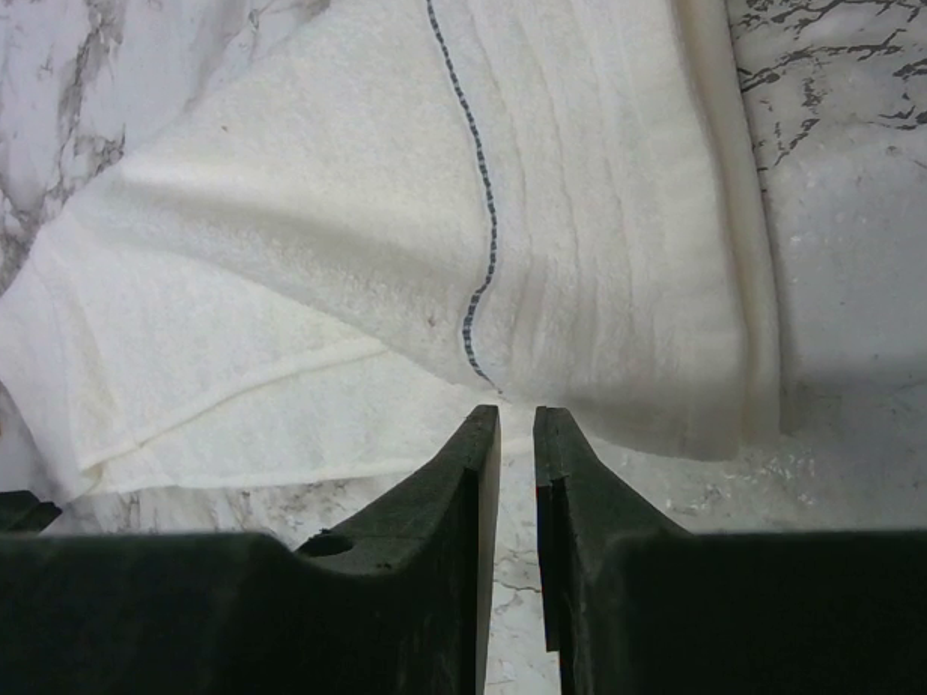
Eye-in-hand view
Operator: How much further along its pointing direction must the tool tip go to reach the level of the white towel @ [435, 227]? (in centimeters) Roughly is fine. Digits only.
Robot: 7
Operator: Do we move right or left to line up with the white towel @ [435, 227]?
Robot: left
